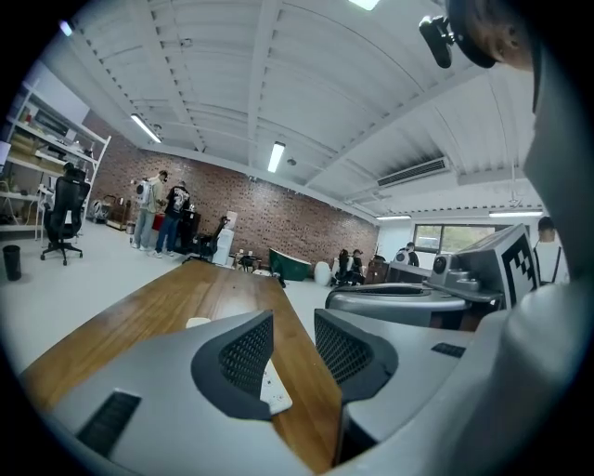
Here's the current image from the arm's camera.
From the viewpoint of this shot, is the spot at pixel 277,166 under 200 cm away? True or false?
false

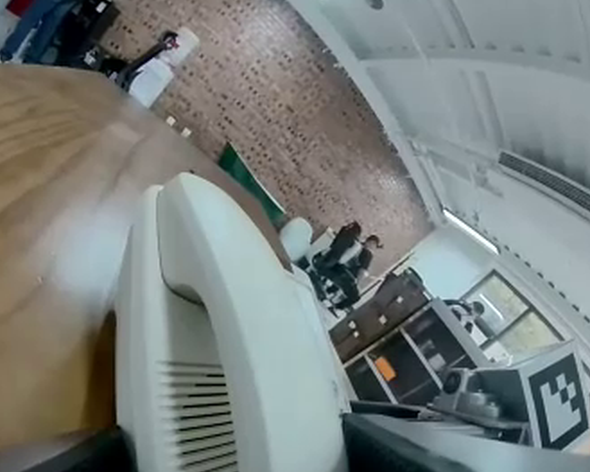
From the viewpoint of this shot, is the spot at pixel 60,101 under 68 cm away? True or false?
true

